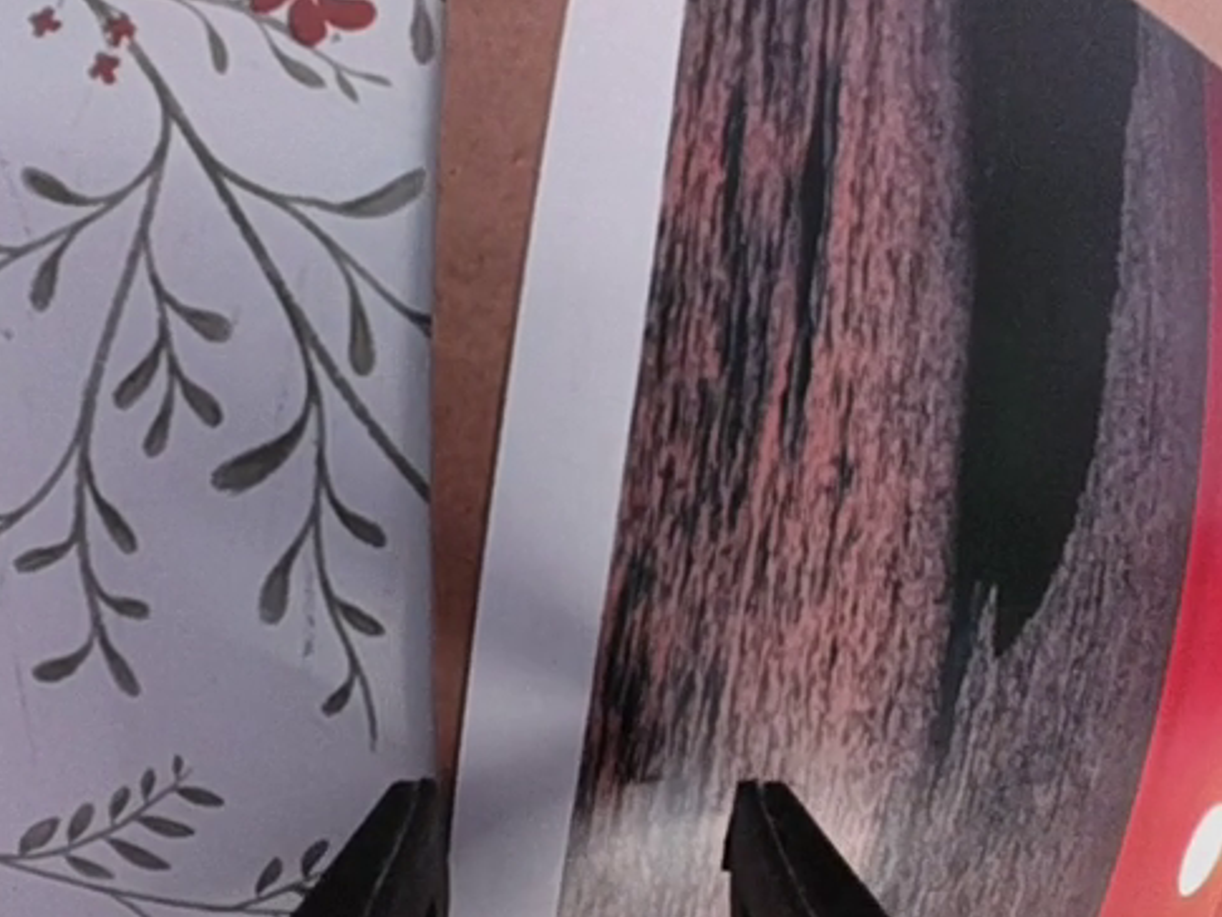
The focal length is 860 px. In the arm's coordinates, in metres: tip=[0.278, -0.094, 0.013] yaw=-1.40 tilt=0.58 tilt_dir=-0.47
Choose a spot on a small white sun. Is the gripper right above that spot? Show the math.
Small white sun: pixel (1210, 840)
Going straight down, the gripper lands at: (565, 788)
Offset right in the image ≈ 0.179 m
Offset up in the image ≈ -0.067 m
Image right, in the arm's axes = (cos(yaw), sin(yaw)) = (cos(-1.40), sin(-1.40)) = (0.170, -0.985)
Image up, in the arm's axes = (-sin(yaw), cos(yaw)) = (0.985, 0.170)
Move = offset right * image right + offset up * image up = 0.179 * (0.170, -0.985) + (-0.067) * (0.985, 0.170) = (-0.036, -0.188) m
Goal = tip + move = (0.278, -0.094) + (-0.036, -0.188) = (0.242, -0.282) m
Distance to move = sqrt((-0.036)^2 + (-0.188)^2) = 0.191 m
Lined up (within 0.02 m)? 0.191 >= 0.02, so no
